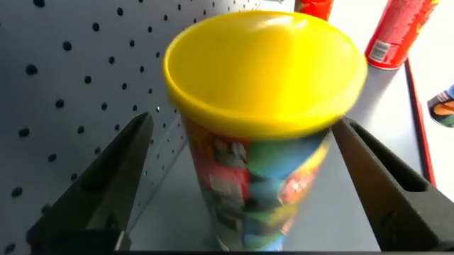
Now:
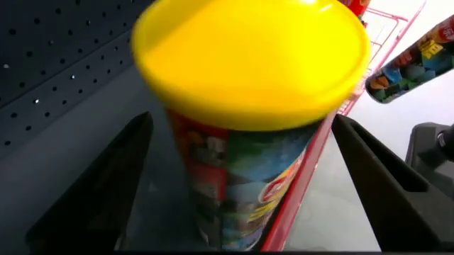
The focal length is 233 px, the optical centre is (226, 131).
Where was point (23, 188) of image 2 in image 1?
out of view
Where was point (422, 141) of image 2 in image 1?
out of view
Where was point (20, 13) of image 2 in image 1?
[78, 150]
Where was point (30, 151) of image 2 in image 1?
out of view
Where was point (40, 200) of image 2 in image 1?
out of view
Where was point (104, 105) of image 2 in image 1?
[168, 213]
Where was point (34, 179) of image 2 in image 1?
out of view
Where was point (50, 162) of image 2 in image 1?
out of view
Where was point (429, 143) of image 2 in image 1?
out of view
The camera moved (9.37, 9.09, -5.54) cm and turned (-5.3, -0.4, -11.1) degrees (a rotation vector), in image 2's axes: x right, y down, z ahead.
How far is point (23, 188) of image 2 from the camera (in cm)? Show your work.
In image 1: out of view, so can't triangulate
Estimated depth ≈ 25.3 cm
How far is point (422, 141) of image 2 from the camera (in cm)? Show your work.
In image 1: out of view, so can't triangulate
Estimated depth ≈ 45.6 cm
